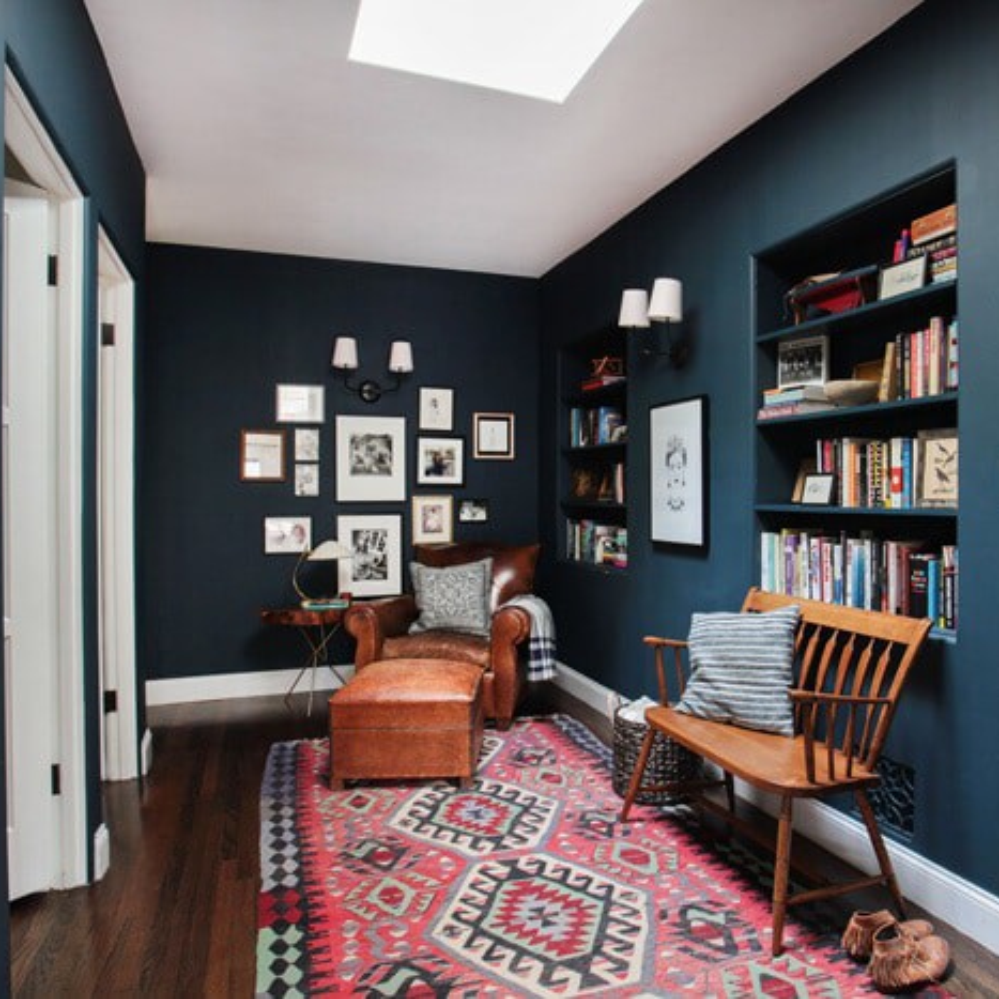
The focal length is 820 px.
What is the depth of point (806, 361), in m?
3.10
